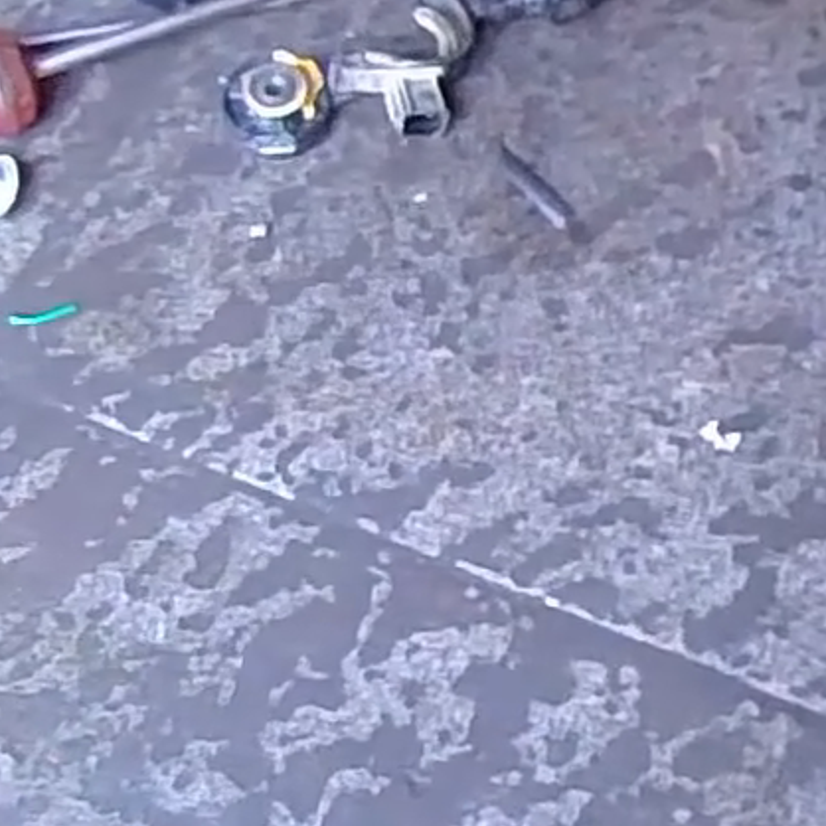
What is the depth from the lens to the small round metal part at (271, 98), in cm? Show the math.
Edge pixels: (223, 104), (333, 104)
Physical size across the line of sight ≈ 3.1 cm
Size in pixels = 333 − 223 = 110 px
Focal length ≈ 1300 px
Distance = focal length × physical size / size in pixels = 1300 × 3.1 / 110 = 36.6 cm
